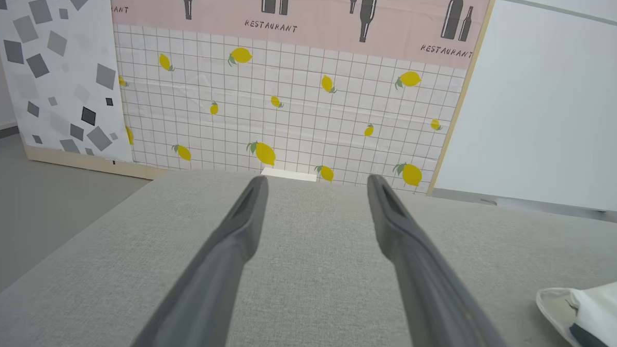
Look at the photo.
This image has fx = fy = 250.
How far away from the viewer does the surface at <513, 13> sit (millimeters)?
911mm

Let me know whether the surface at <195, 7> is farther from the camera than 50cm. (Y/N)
Y

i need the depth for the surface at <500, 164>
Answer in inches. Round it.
45in

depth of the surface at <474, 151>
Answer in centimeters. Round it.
113cm

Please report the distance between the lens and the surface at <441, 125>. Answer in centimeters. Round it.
91cm

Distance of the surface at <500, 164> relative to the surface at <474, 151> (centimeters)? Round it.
15cm

